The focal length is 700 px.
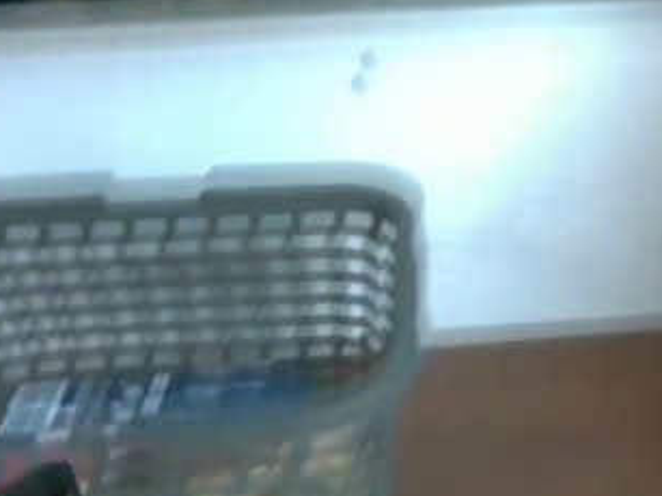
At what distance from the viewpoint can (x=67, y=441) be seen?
395 millimetres

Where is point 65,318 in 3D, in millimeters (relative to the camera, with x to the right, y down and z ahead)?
(-243, 65, 705)

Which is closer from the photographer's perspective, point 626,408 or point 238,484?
point 238,484

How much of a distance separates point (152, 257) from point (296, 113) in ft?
0.649

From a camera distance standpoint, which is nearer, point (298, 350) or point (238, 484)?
point (238, 484)

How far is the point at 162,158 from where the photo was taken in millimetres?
756

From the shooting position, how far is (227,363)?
0.718 m

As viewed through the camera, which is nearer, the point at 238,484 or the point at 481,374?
the point at 238,484

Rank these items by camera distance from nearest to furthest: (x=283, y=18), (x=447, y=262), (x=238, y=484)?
(x=238, y=484), (x=283, y=18), (x=447, y=262)

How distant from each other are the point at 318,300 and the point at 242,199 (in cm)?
12.1

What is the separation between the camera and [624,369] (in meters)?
0.727

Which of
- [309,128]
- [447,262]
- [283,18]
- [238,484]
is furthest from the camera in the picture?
[447,262]

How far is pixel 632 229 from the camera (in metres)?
0.759

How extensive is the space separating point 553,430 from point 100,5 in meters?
0.597

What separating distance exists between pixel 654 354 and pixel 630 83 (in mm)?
303

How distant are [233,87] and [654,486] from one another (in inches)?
21.57

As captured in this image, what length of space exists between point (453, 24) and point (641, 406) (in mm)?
428

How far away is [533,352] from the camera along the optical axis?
30.35 inches

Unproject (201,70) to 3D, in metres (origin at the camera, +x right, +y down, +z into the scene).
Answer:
(-0.121, -0.172, 0.704)

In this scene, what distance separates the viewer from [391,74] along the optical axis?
27.17 inches

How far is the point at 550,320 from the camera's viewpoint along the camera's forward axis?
825 millimetres

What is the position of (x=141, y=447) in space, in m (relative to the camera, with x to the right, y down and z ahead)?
(-0.096, 0.104, 0.386)

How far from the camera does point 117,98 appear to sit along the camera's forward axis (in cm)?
72.6
